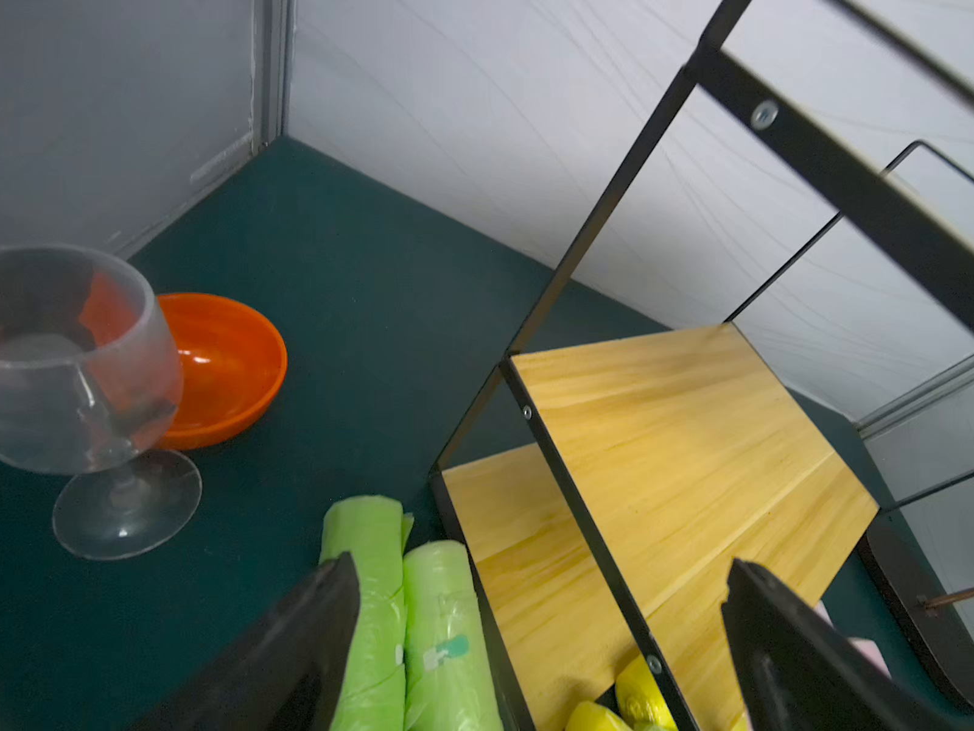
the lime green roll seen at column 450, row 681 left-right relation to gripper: left
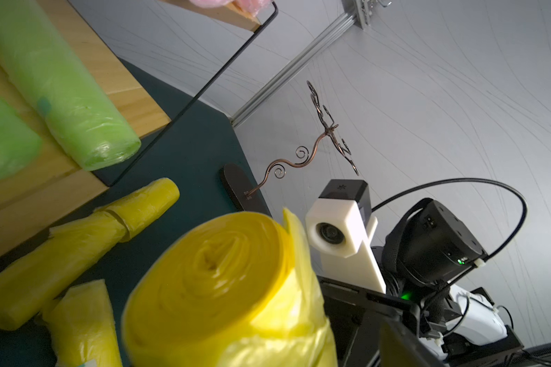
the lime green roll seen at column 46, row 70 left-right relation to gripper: left
